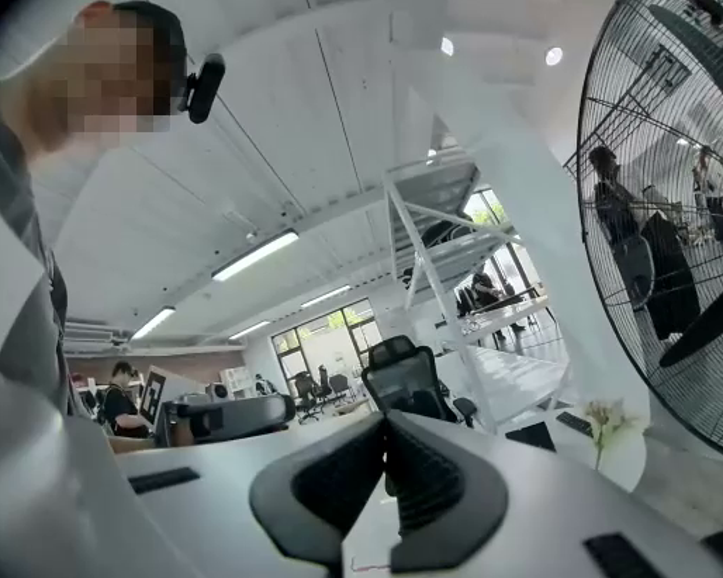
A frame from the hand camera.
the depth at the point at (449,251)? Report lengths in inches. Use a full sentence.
The point at (449,251) appears at a camera distance of 42.1 in.

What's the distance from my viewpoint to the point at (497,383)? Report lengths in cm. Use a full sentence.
The point at (497,383) has a depth from the camera of 109.9 cm.

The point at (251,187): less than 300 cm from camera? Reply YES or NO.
YES.

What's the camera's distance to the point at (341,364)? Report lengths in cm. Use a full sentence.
Looking through the camera, the point at (341,364) is about 451.7 cm away.

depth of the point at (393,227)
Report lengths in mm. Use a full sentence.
The distance from the camera to the point at (393,227) is 1462 mm.

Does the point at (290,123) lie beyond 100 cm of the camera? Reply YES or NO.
YES.

